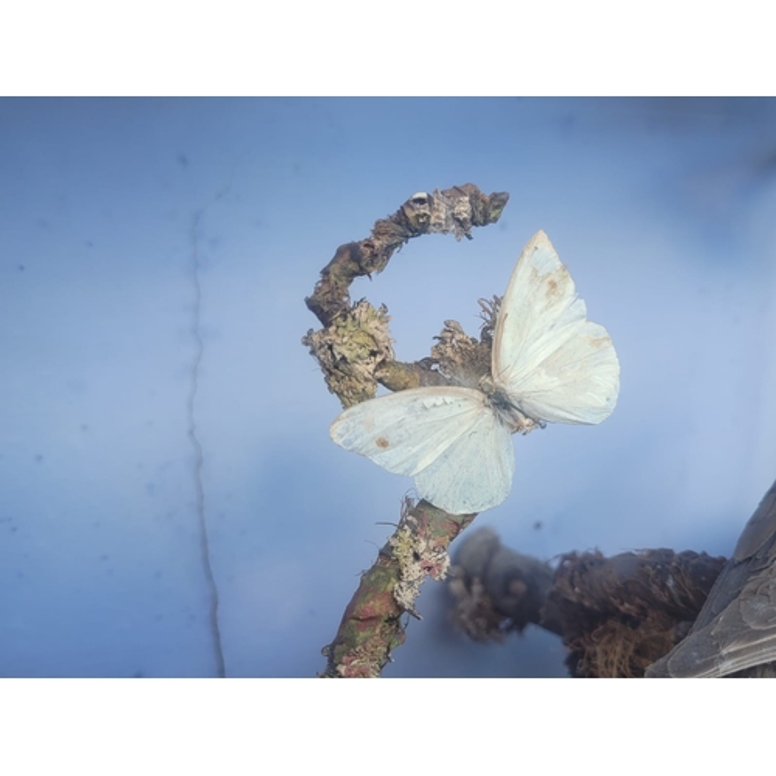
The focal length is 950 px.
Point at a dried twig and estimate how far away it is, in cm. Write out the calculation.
Location: (359, 379)
Opposite edges: (377, 672), (410, 197)
Apparent size = sqrt((410 - 377)^2 + (672 - 197)^2) = 476 px
True size ≈ 9.2 cm
Distance from the camera = focal length * true size / apparent size = 950 * 9.2 / 476 = 18.4 cm
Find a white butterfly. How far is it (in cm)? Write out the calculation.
Location: (506, 402)
Opposite edges: (398, 474), (584, 318)
Apparent size = sqrt((584 - 398)^2 + (474 - 318)^2) = 243 px
True size ≈ 4.6 cm
Distance from the camera = focal length * true size / apparent size = 950 * 4.6 / 243 = 18.0 cm
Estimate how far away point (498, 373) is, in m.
0.18
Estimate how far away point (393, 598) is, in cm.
18.2
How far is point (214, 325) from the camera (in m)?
0.22
